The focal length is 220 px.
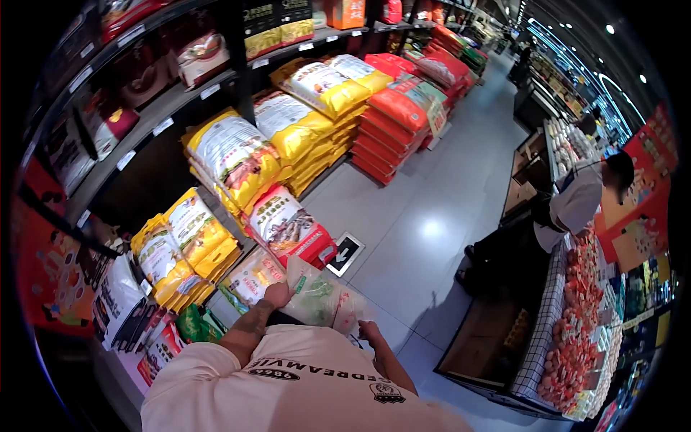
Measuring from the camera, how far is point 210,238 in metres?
1.017

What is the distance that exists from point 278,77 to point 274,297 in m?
1.390

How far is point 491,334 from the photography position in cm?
113.3

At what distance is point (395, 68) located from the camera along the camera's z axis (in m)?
1.636

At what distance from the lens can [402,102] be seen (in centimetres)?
118.4

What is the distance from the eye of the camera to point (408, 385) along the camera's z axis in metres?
0.403

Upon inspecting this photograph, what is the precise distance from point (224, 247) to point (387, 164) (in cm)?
120.4

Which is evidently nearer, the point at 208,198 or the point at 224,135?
the point at 224,135

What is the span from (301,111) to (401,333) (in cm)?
157.0

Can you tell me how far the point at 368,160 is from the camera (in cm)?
163.9

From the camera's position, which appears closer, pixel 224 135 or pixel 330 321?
pixel 330 321

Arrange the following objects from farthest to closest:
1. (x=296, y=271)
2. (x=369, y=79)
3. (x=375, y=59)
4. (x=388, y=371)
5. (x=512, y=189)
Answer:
(x=512, y=189) → (x=375, y=59) → (x=369, y=79) → (x=296, y=271) → (x=388, y=371)

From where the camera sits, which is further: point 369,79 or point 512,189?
point 512,189

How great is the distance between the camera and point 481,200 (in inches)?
73.78

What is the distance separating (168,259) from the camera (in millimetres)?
830

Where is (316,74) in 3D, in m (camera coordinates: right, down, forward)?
(-0.201, -0.932, 1.189)

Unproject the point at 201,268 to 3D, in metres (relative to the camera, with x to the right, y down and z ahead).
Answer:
(-0.794, 0.266, 0.994)

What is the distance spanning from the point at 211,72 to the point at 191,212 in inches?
29.61

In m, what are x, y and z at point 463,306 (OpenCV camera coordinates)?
(0.891, 0.665, 1.440)

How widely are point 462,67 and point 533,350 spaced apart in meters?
2.043

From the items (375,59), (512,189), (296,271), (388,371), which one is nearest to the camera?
(388,371)

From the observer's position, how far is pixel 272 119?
117.0 centimetres

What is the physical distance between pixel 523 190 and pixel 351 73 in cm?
192.3
